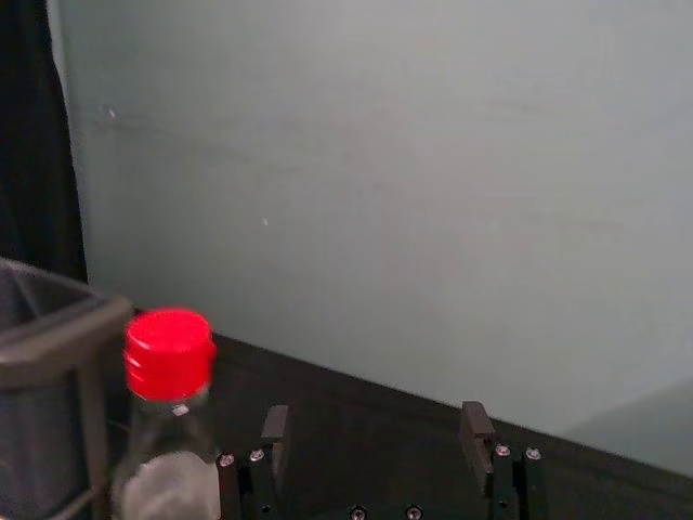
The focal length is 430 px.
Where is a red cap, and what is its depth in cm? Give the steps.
Position in the image: (169, 346)
Opposite edges: (170, 309), (170, 400)
Apparent span = 400 - 309 = 91 px
Actual span ≈ 3.4 cm
Distance = focal length × actual span / apparent span = 430 × 3.4 / 91 = 16.1 cm
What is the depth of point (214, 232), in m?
0.789
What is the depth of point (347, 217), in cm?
70.3
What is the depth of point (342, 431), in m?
0.359
